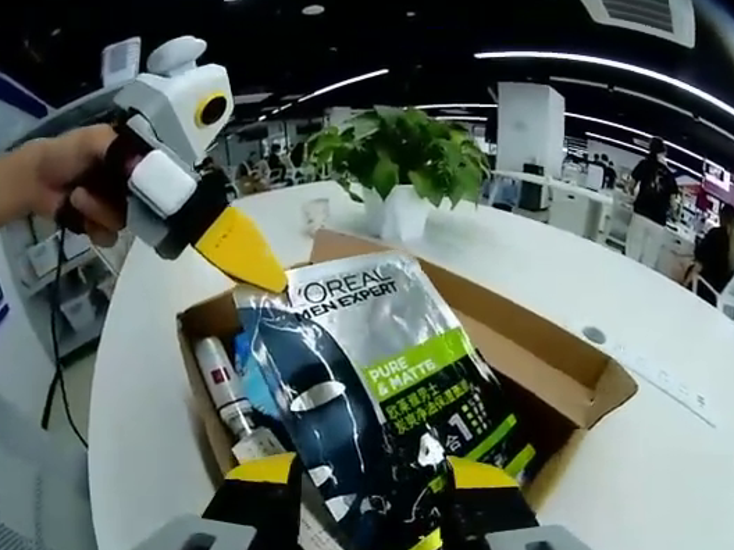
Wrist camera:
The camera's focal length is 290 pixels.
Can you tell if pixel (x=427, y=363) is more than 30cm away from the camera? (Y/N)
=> N
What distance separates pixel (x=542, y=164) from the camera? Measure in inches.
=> Approximately 166.2in
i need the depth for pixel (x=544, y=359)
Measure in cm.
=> Approximately 25.7cm
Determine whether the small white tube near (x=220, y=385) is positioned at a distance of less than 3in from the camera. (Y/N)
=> N
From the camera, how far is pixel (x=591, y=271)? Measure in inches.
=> Approximately 20.1in
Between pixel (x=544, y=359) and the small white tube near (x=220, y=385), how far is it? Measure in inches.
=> Approximately 12.3in
